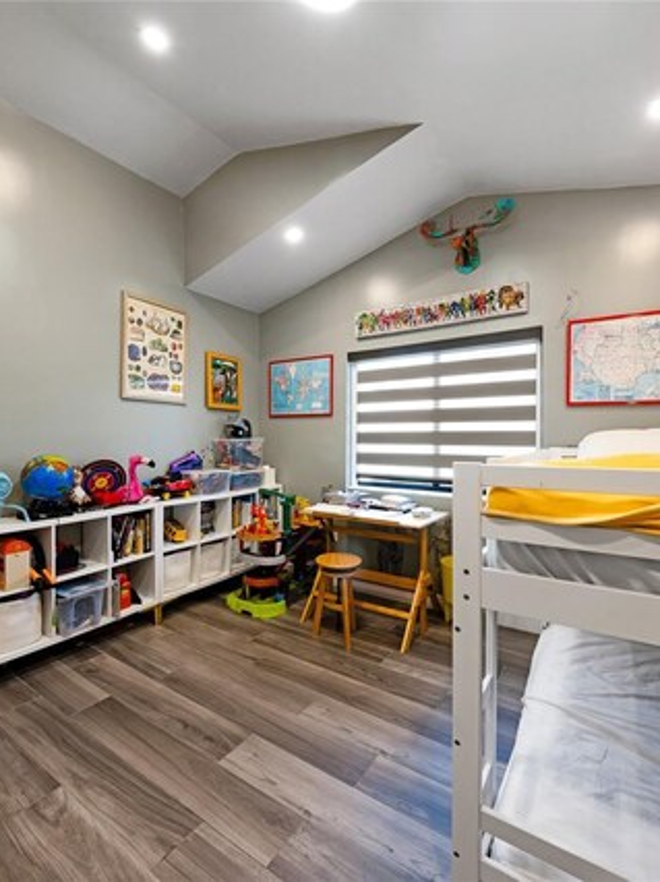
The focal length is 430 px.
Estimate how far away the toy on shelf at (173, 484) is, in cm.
280.1
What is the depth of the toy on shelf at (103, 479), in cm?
244.3
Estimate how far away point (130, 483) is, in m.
2.615
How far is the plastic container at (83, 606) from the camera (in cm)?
228.9
